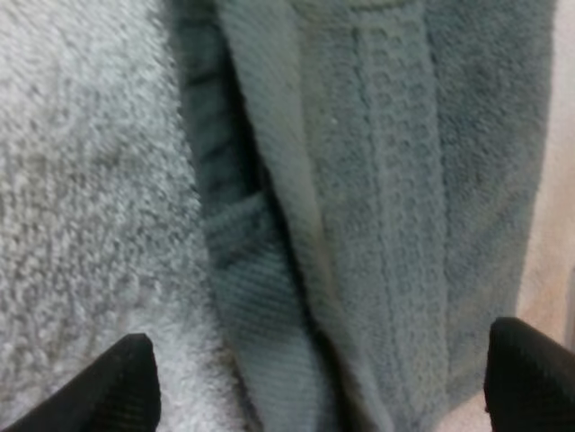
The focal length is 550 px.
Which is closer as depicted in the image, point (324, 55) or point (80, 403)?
point (80, 403)

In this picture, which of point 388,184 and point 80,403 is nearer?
point 80,403

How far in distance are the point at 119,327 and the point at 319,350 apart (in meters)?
0.048

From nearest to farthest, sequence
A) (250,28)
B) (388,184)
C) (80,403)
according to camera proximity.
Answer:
(80,403)
(250,28)
(388,184)

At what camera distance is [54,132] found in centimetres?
11.4

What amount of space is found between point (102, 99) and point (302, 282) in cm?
6.0

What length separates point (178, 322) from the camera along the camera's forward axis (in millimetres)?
145

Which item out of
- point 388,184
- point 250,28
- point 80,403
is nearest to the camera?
point 80,403

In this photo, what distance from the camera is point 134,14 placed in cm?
12.3

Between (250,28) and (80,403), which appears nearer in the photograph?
(80,403)

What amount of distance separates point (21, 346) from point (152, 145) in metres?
0.052

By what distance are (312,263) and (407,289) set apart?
4.2 cm

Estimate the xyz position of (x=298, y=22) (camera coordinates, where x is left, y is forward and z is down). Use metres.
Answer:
(0.000, 0.116, -0.043)

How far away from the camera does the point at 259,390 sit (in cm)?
12.5

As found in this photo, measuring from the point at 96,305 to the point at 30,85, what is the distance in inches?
1.96

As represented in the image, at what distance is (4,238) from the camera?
109 millimetres

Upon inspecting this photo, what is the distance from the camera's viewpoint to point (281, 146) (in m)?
0.114

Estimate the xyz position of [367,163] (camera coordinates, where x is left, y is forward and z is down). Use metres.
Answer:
(-0.017, 0.132, -0.015)

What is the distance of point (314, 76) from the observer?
119 millimetres

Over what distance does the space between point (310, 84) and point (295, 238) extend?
0.034 metres

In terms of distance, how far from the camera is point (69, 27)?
0.113 m

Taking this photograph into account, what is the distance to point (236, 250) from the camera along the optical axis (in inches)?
4.58

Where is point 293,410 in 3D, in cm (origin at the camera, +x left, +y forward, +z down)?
(0.1, 13.3, 4.5)
